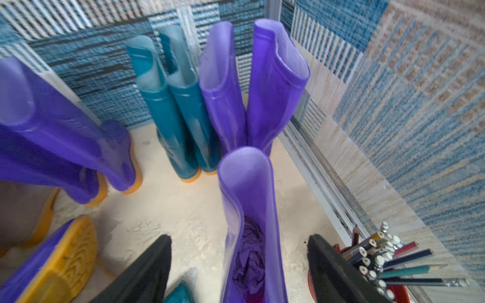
When the gripper slides sideways to push the purple boot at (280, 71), which side of the gripper leads, left or right, from the camera's view?
1. left
2. right
Answer:
2.
If a caption for this image read 'the purple boot is on the right, the orange-yellow sole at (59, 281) is on the left', would the caption contain an error?
1. no
2. yes
Answer:
1.
If the orange-yellow sole were removed, would the number of items to the left of the gripper, from the camera's view, go down?
1. no
2. yes
Answer:
2.
If the robot collected items in top-down order as shown in the photo, which of the orange-yellow sole or the purple boot would be collected earlier?
1. the orange-yellow sole
2. the purple boot
Answer:
2.
